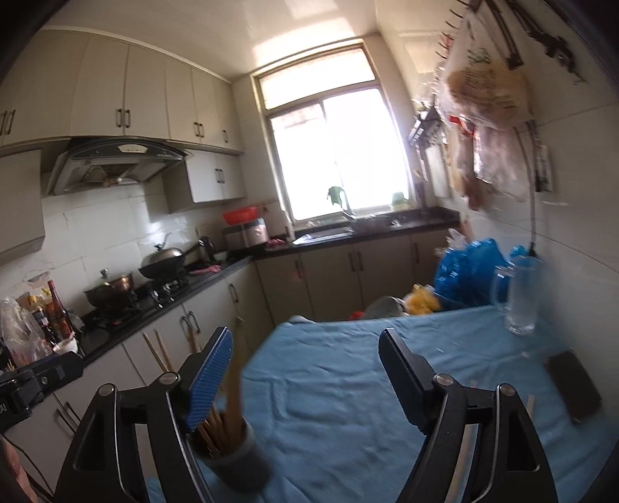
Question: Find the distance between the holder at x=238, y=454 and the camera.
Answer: It's roughly 0.19 m from the lens.

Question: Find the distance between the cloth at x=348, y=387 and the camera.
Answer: It's roughly 0.39 m from the lens.

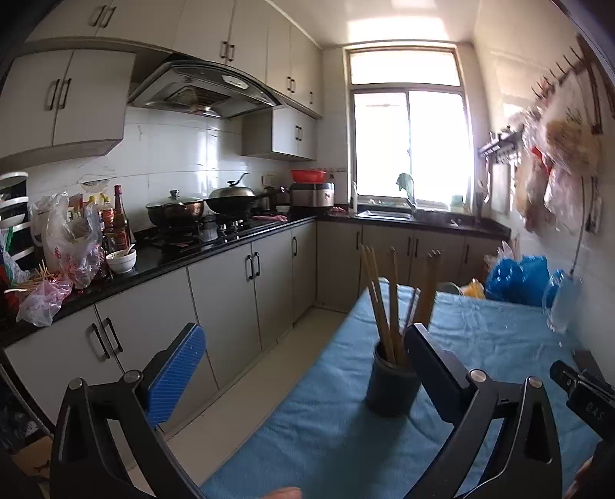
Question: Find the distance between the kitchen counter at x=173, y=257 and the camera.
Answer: It's roughly 0.80 m from the lens.

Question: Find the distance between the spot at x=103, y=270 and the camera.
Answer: It's roughly 0.57 m from the lens.

